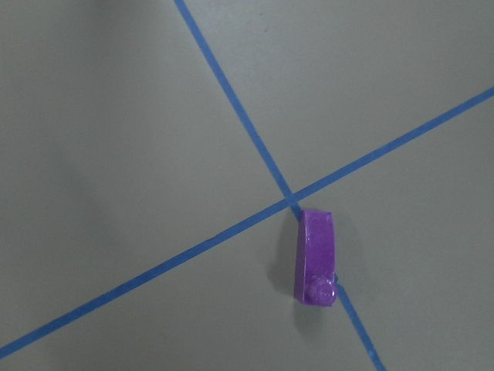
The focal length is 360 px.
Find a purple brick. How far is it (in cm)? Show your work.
Pixel: (316, 287)
Endpoints: (315, 304), (319, 211)
Span in the image = sqrt((319 - 315)^2 + (304 - 211)^2) = 93 px
Actual span ≈ 9.3 cm
Depth = focal length * actual span / span in the image = 360 * 9.3 / 93 = 36.0 cm
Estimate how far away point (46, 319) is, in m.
0.361
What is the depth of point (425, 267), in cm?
40.4
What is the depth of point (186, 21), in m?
0.414
